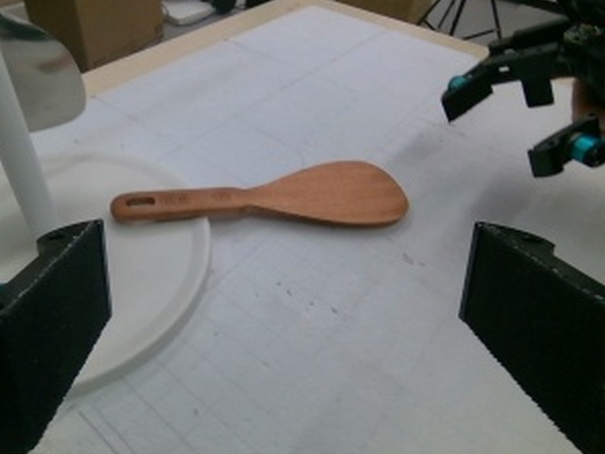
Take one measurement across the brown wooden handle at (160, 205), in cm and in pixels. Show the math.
Physical size ≈ 9.2 cm
Opposite edges: (110, 208), (243, 201)
Size in pixels = √((243 − 110)² + (208 − 201)²) = 133 px
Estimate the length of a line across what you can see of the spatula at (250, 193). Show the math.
Physical size ≈ 20.6 cm
Opposite edges: (133, 193), (402, 193)
Size in pixels = 402 − 133 = 269 px
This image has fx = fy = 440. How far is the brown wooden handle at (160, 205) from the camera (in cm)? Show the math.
Depth = focal length × physical size ÷ size in pixels = 440 × 9.2 ÷ 133 = 30.4 cm
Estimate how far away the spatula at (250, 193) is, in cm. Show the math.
Depth = focal length × physical size ÷ size in pixels = 440 × 20.6 ÷ 269 = 33.7 cm
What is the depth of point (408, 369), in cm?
24.8
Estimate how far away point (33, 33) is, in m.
0.25
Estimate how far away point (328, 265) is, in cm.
30.0
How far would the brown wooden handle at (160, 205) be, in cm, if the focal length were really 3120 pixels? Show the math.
Depth = focal length × physical size ÷ size in pixels = 3120 × 9.2 ÷ 133 = 215.8 cm
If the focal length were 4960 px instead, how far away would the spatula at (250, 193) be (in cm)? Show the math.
Depth = focal length × physical size ÷ size in pixels = 4960 × 20.6 ÷ 269 = 379.8 cm
